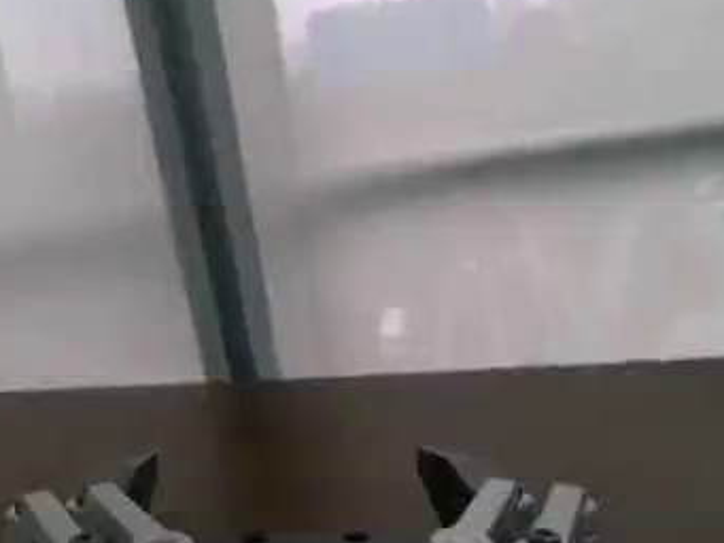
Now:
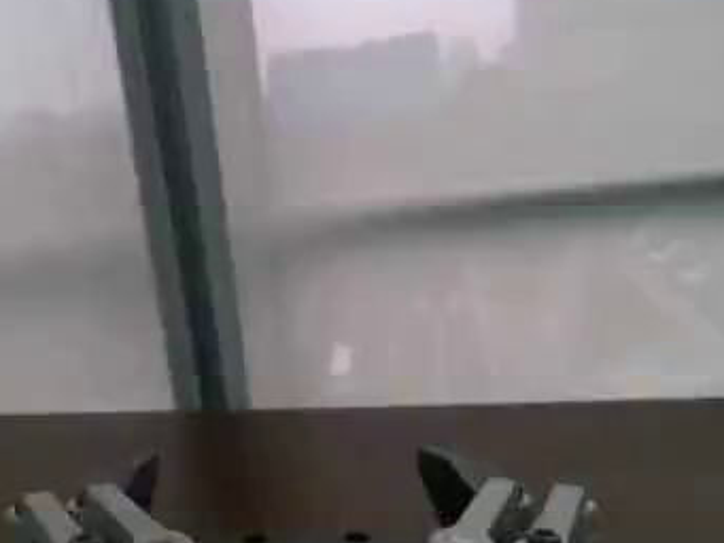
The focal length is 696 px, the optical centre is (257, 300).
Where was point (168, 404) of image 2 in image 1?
[198, 376]
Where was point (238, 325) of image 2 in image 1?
[264, 295]
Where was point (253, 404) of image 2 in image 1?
[284, 372]
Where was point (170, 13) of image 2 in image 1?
out of view
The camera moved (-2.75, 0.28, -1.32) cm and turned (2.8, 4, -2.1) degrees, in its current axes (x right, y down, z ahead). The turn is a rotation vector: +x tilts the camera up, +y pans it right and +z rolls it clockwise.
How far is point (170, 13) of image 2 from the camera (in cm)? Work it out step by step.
Same point in image 1: out of view, so can't triangulate
Depth by eye ≈ 73.9 cm
